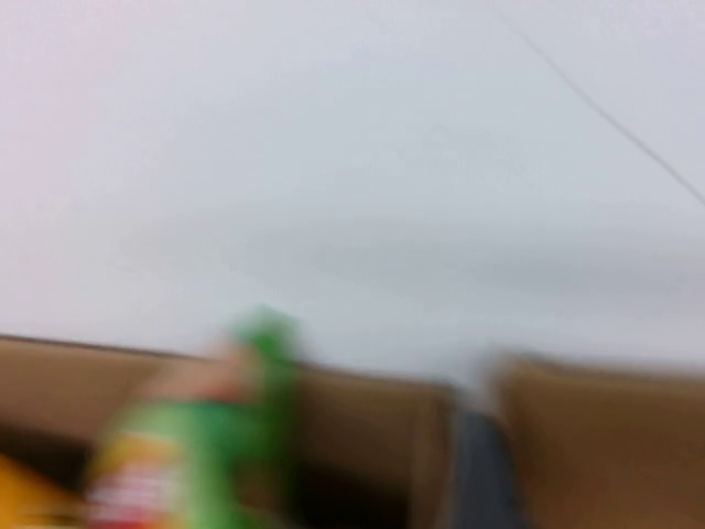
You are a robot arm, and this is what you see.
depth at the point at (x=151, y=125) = 26 cm
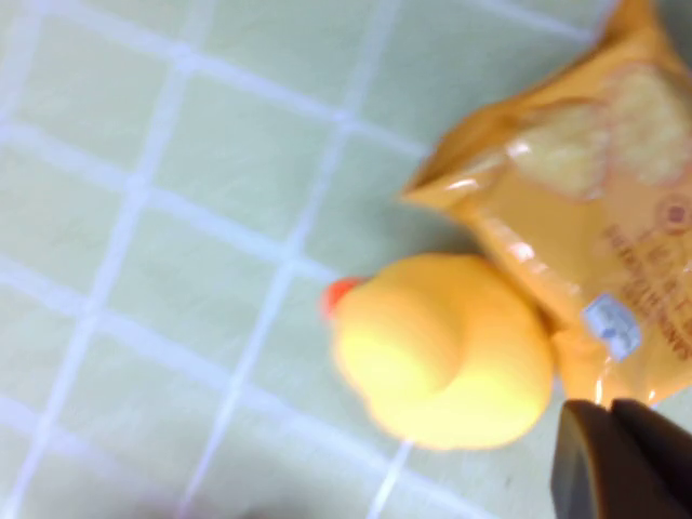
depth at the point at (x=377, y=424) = 18 cm
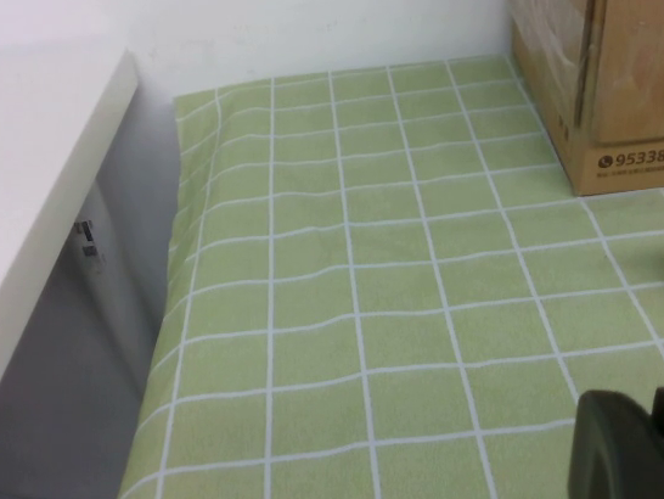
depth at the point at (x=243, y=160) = 54 cm
